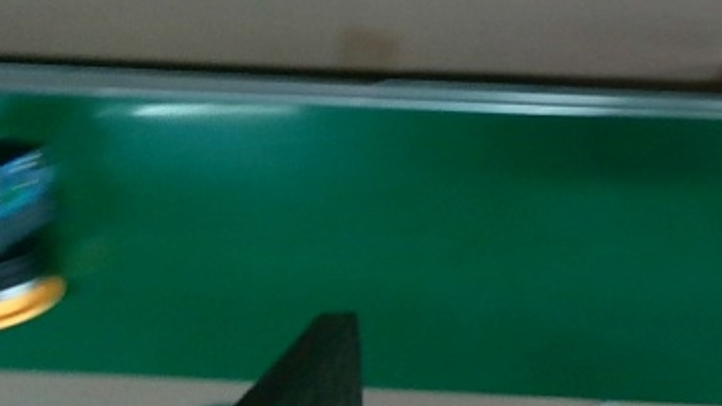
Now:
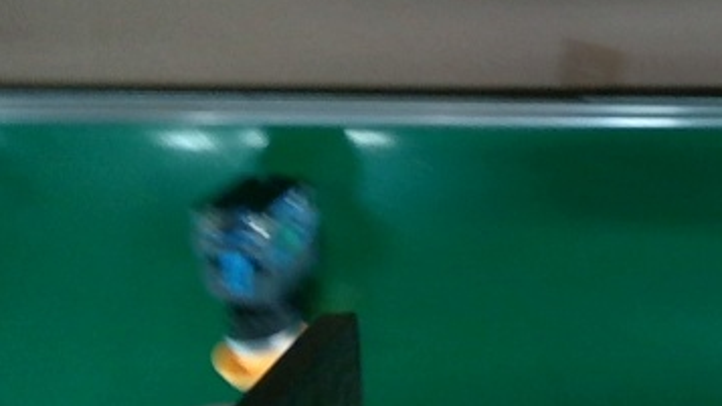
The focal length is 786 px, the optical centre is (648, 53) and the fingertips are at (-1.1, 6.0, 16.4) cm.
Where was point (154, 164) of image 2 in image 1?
out of view
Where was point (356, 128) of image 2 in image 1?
[99, 99]
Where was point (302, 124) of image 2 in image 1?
[42, 93]
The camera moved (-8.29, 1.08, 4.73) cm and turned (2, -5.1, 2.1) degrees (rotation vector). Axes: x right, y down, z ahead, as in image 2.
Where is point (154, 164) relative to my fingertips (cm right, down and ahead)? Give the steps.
Match in image 1: out of view, so can't triangulate
Depth ≈ 32.5 cm
Right of the camera ≈ -20.7 cm
Down from the camera ≈ 4.6 cm
From the fingertips = (right, down, depth) − fingertips = (-20.7, 4.6, 32.5) − (-1.1, 6.0, 16.4) = (-19.6, -1.4, 16.1) cm
Between the fingers? no
